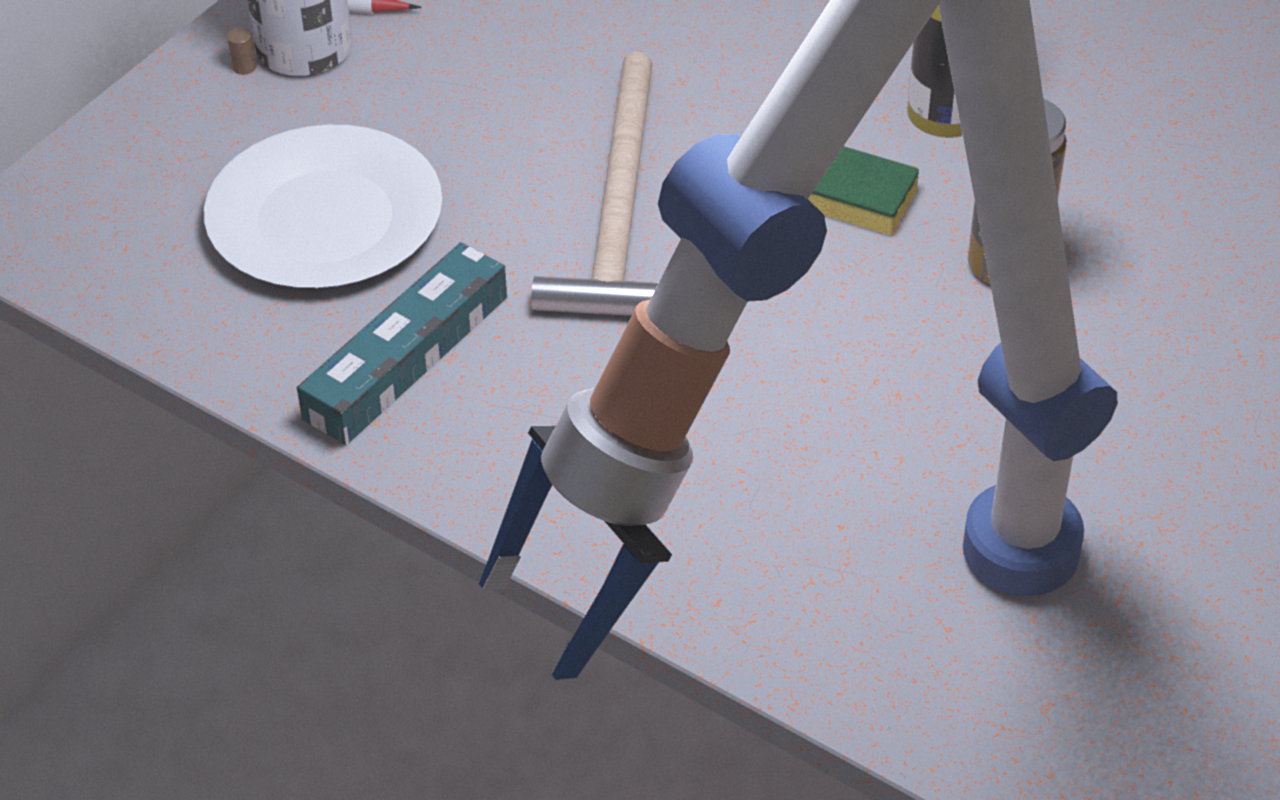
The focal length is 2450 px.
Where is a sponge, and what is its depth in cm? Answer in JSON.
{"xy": [866, 190], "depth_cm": 192.3}
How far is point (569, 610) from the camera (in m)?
1.683
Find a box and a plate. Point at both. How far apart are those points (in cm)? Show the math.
Box: pixel (402, 343), depth: about 180.1 cm
Plate: pixel (322, 205), depth: about 195.0 cm
Gap in the image plane: about 13.8 cm
Depth gap = 195.0 - 180.1 = 14.9 cm
Total distance = sqrt(gap in the image plane^2 + depth gap^2) = sqrt(13.8^2 + 14.9^2) = 20.3 cm
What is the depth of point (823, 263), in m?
1.906
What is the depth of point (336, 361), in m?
1.790
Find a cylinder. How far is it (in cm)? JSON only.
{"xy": [241, 50], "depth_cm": 204.5}
